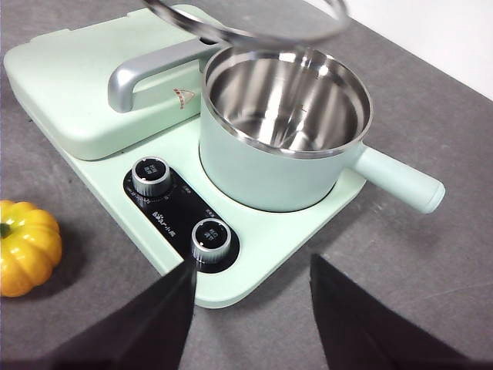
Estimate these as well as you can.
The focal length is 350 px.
### To center the gripper on the steamer at pixel 277,166, go left or right?
right

### lateral offset of the steel handle at pixel 142,73 from the gripper fingers? In cm, please.
10.1 centimetres to the left

### I'd like the distance from the camera to the steel handle at pixel 142,73. In cm, please.
31.8 centimetres

### What is the remaining forward travel for the fingers to reach the steamer at pixel 277,166? In cm, please.
16.2 centimetres

### Give the vertical distance between the gripper's pointing direction and the steel handle at pixel 142,73 in the hand-mounted camera view. In cm, please.
5.1 centimetres up

